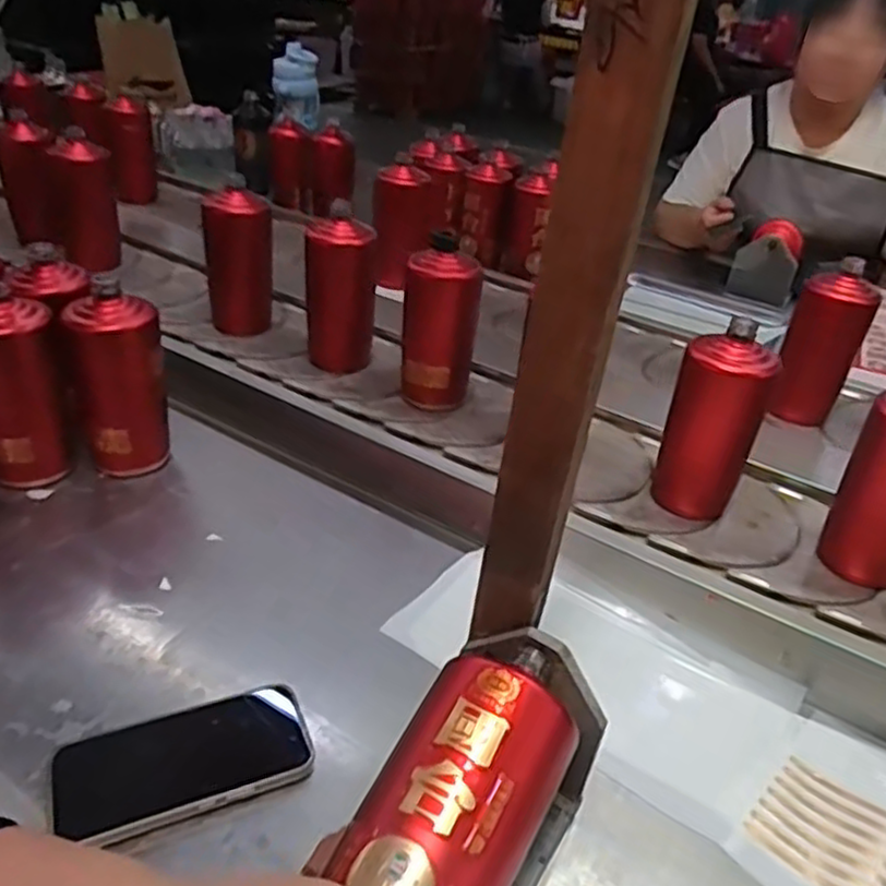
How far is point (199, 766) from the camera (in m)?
0.481
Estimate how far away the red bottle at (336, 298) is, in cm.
89.8
